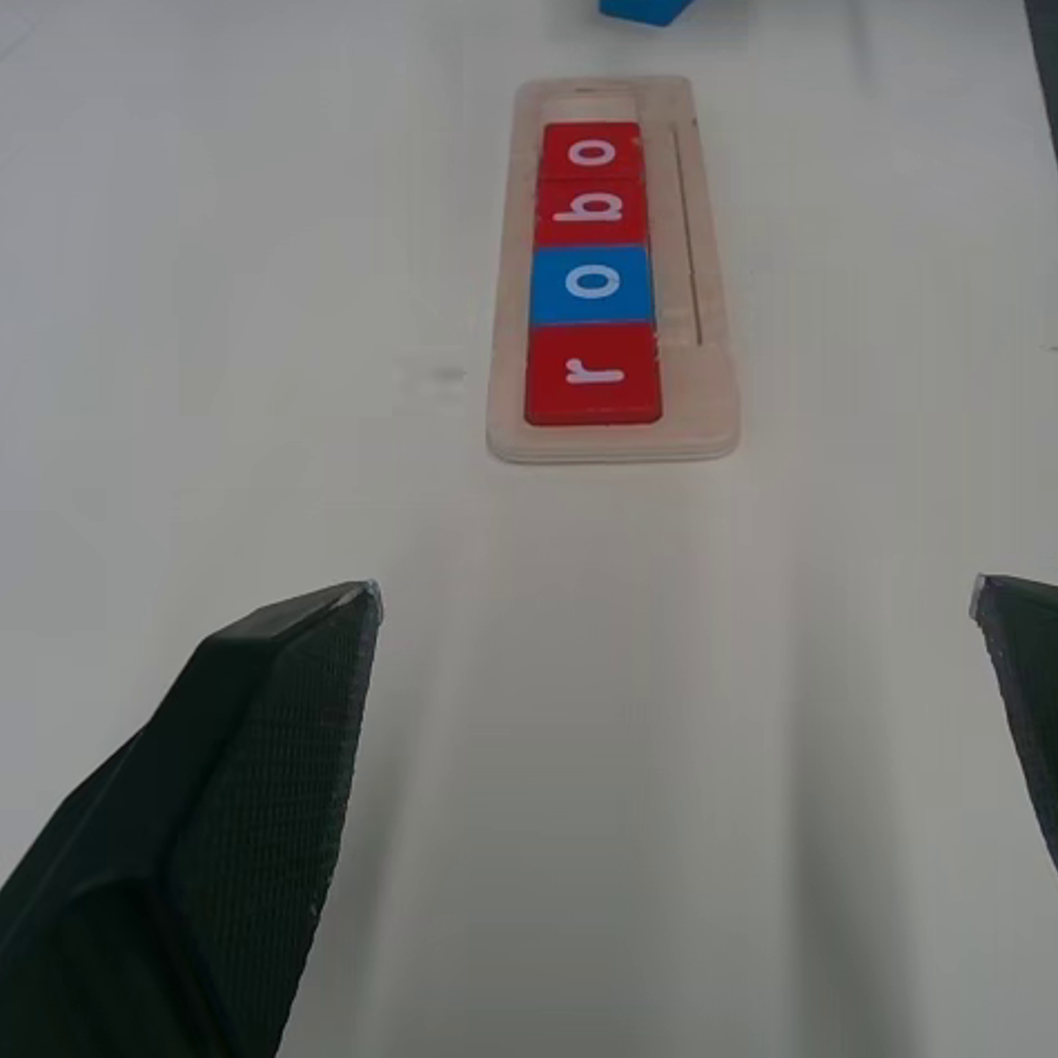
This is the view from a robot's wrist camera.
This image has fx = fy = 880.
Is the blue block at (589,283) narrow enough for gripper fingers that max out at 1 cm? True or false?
False

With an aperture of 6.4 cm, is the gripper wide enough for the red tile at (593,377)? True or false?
True

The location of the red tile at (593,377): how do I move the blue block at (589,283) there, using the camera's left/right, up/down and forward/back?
0.1 cm right, 2.9 cm down and 1.8 cm back

